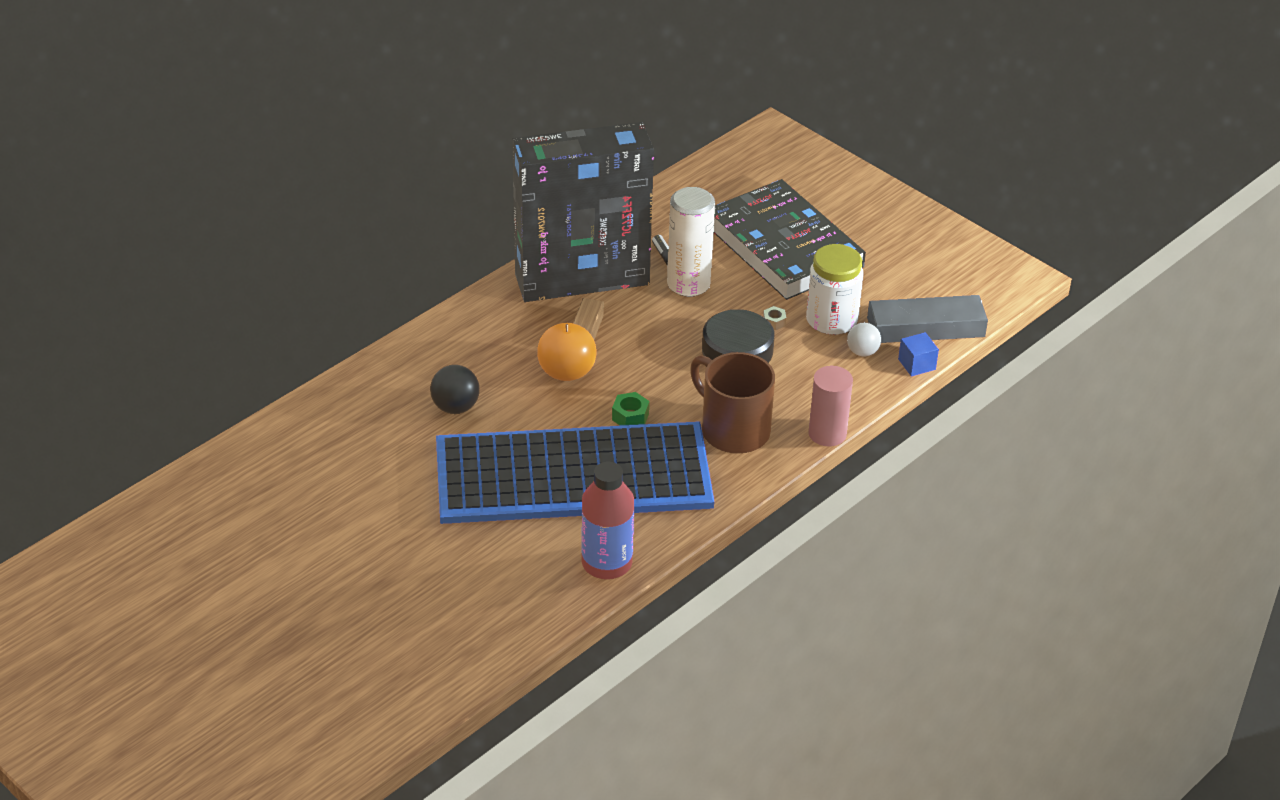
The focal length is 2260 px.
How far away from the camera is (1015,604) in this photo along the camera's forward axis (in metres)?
2.170

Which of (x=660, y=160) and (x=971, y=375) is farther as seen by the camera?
(x=660, y=160)

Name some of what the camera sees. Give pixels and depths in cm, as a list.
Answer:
- battery (661, 247): 280.6 cm

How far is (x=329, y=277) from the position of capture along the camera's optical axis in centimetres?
373.7

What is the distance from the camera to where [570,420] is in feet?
8.498

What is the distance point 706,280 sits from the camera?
274.8 centimetres

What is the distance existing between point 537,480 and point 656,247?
447mm

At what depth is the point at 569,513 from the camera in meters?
2.470

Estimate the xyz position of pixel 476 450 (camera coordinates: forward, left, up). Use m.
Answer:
(2.526, 0.183, -0.057)

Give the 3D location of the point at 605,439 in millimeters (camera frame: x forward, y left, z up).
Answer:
(2545, 39, -45)

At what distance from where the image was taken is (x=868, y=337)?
2.656 metres

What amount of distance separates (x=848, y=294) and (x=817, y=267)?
0.163 feet

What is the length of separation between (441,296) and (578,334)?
1133 mm

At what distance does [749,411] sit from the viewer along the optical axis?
8.247 ft

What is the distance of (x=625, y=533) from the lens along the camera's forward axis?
7.782 ft

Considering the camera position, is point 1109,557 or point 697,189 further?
point 697,189

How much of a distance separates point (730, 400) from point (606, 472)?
22.7 centimetres

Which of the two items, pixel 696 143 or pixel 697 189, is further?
pixel 696 143
